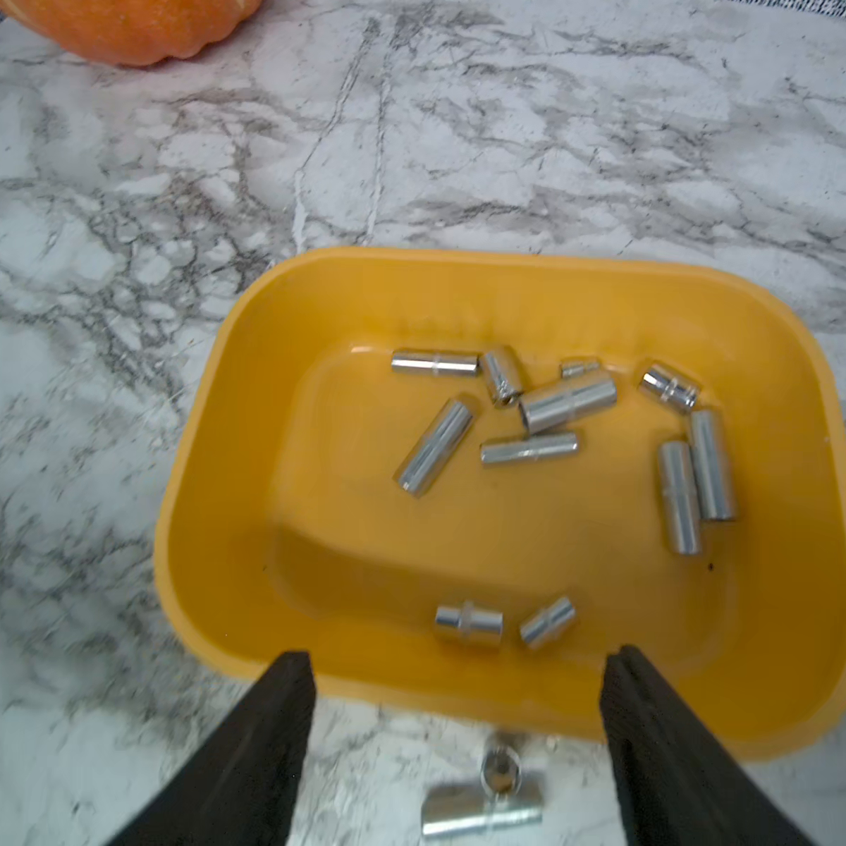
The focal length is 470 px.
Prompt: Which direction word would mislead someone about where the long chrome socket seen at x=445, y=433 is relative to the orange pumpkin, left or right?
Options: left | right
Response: left

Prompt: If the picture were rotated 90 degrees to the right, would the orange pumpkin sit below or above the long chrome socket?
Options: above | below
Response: above

